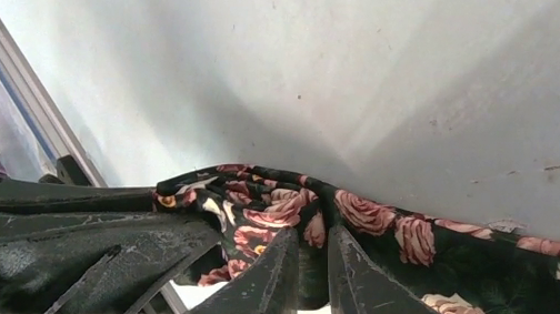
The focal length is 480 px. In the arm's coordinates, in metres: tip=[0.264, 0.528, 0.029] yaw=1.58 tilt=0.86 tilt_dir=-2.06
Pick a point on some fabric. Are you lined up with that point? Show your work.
Fabric: pixel (485, 274)
Going straight down, the gripper lands at: (311, 233)
Error right in the image ≈ 0.053 m
Error up in the image ≈ 0.011 m (measured parallel to the ground, though from here the point appears below the landing spot)
Image right, in the arm's axes = (cos(yaw), sin(yaw)) = (cos(1.58), sin(1.58)) = (-0.009, 1.000)
Image up, in the arm's axes = (-sin(yaw), cos(yaw)) = (-1.000, -0.009)
Move = error right × image right + error up × image up = 0.053 × (-0.009, 1.000) + 0.011 × (-1.000, -0.009) = (-0.011, 0.053) m
Goal = tip + move = (0.264, 0.528) + (-0.011, 0.053) = (0.253, 0.581) m
Length of the move = √((-0.011)² + 0.053²) = 0.054 m
Lined up (within 0.02 m)? 0.054 ≥ 0.02, so no
